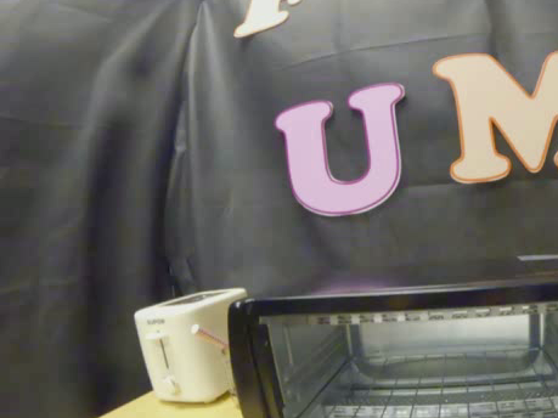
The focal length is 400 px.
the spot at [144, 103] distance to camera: 103.2 cm.
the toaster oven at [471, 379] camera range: 37.2 cm.
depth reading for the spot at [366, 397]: 37.3 cm.
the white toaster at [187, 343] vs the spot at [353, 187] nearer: The white toaster at [187, 343].
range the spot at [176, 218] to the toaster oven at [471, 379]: 84.1 cm.
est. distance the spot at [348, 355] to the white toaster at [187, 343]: 23.5 cm.
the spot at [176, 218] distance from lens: 103.1 cm.
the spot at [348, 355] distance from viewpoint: 43.9 cm.
